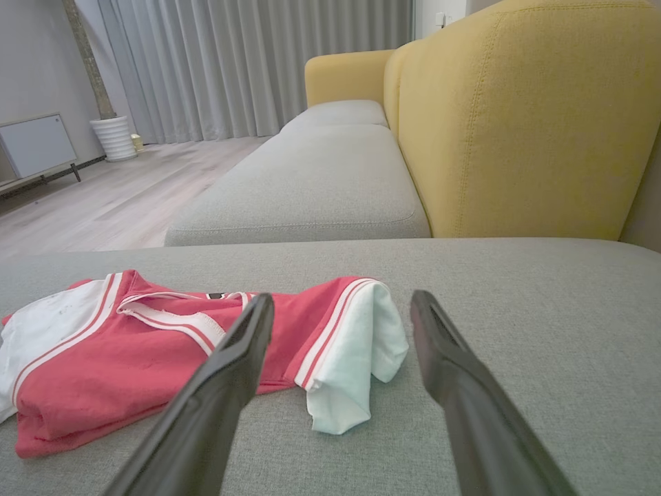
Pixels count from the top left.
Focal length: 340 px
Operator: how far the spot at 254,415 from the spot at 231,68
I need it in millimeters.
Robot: about 4075 millimeters
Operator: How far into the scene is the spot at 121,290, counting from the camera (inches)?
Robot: about 13.5 inches
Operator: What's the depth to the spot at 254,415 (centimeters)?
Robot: about 24.0 centimeters
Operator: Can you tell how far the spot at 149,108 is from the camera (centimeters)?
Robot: about 394.0 centimeters
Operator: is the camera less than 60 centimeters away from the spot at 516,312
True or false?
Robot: true
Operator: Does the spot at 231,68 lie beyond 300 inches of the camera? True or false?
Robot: false
